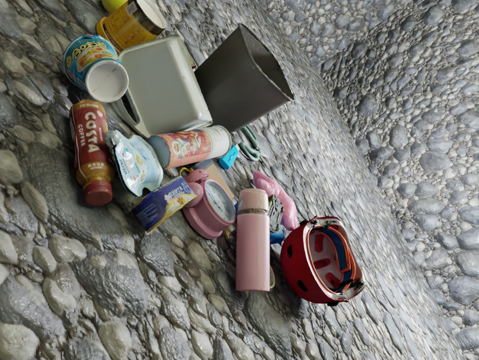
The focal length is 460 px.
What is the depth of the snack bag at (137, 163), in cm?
75.1
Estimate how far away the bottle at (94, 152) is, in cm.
70.5
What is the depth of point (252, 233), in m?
0.88
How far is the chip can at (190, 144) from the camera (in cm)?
93.3
